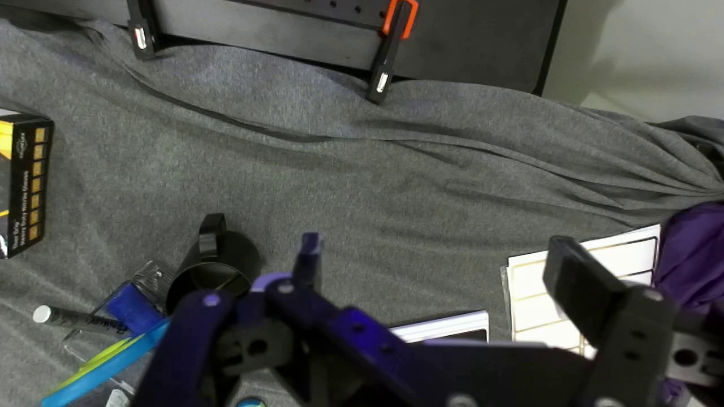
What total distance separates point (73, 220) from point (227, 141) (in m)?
0.186

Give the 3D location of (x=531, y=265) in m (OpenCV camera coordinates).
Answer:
(0.204, 0.073, 0.500)

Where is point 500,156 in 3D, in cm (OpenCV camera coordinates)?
(15.4, -5.4, 46.1)

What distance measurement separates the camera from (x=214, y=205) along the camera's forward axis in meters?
0.465

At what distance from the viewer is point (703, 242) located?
480 mm

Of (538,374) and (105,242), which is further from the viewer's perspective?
(105,242)

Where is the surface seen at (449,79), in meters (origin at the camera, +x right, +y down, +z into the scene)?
(0.099, -0.141, 0.468)

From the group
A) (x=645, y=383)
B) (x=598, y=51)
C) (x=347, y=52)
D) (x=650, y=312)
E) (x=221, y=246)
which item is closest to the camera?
(x=645, y=383)

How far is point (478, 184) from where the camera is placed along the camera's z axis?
46.9 centimetres

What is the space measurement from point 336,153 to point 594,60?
2.174 feet

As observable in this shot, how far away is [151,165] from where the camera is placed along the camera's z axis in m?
0.443

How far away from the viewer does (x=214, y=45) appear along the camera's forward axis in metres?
0.413

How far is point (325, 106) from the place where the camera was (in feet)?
1.432

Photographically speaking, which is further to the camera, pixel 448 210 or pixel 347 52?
pixel 448 210

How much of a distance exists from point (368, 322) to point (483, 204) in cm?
41.0

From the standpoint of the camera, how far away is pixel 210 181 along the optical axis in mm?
456

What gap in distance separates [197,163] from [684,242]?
0.566 m

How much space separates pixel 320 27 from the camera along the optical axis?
0.428m

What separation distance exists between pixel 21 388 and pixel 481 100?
24.46 inches

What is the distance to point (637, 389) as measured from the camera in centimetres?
7.2

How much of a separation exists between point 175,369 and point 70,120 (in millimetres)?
438

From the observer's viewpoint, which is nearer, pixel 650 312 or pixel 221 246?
pixel 650 312

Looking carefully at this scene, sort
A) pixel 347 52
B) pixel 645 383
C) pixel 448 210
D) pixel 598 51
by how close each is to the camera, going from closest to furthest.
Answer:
pixel 645 383 < pixel 347 52 < pixel 448 210 < pixel 598 51
